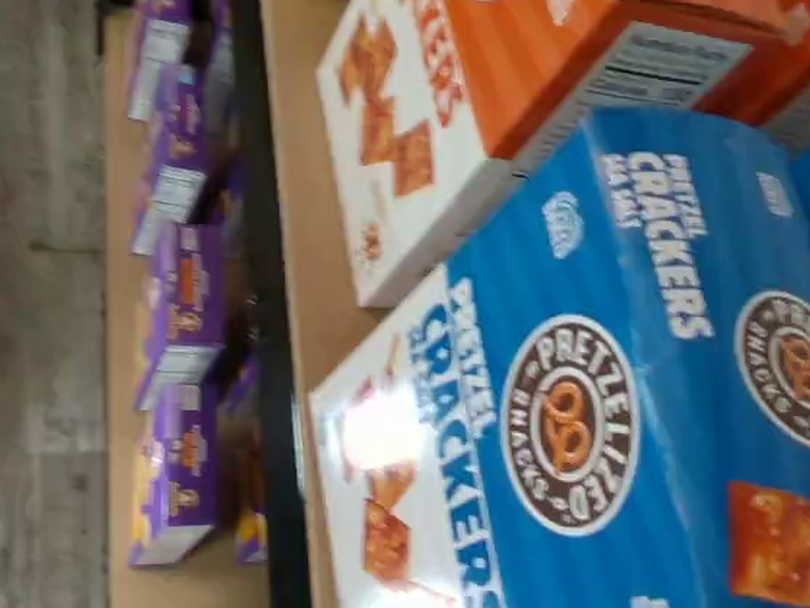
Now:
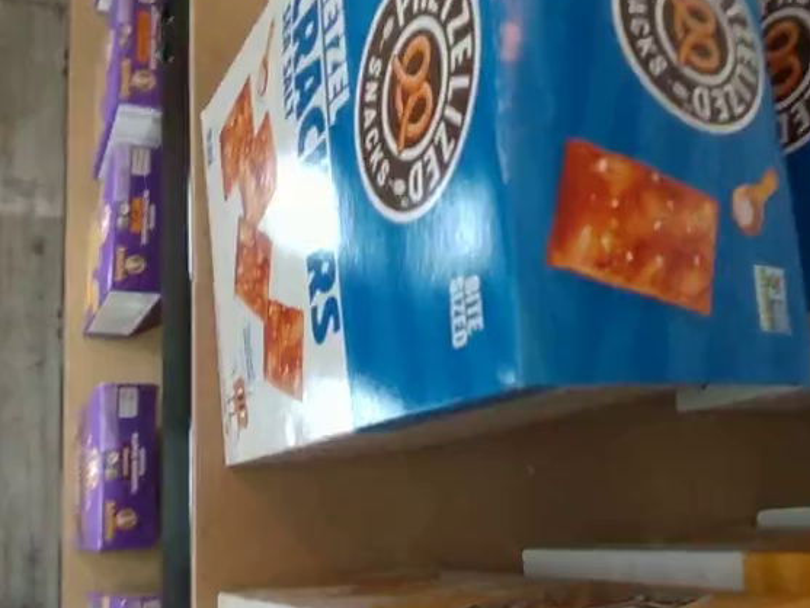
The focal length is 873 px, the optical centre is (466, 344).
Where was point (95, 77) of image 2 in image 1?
[133, 317]
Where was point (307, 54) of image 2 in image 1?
[441, 373]
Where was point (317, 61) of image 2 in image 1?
[454, 381]
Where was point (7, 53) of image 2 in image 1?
[47, 300]
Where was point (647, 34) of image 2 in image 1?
[769, 379]
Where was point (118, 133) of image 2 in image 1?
[163, 371]
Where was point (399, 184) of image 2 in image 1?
[559, 501]
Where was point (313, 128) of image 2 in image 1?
[454, 437]
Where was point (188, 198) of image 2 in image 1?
[296, 470]
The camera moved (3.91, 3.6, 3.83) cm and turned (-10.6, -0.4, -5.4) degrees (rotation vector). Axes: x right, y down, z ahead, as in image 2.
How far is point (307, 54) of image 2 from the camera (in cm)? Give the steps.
Match in image 1: (441, 373)
Lens distortion: small
Without the rotation = (441, 373) rotated by (10.6, 0.4, 5.4) degrees = (452, 208)
Parallax in y = 208 - 54 = 154 px
Pixels from centre = 208 - 344 = -136 px
Depth = (focal length · move down - pixels from centre · move ahead) / parallax = (873 · 3.6 - (-136) · 3.83) / 154 = (3142.8 - (-520.88)) / 154 = 3663.68 / 154 = 23.8 cm
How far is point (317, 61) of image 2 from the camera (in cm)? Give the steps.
Match in image 1: (454, 381)
Lens distortion: small
Without the rotation = (454, 381) rotated by (10.6, 0.4, 5.4) degrees = (464, 218)
Parallax in y = 218 - 61 = 157 px
Pixels from centre = 218 - 344 = -126 px
Depth = (focal length · move down - pixels from centre · move ahead) / parallax = (873 · 3.6 - (-126) · 3.83) / 157 = (3142.8 - (-482.58)) / 157 = 3625.38 / 157 = 23.1 cm
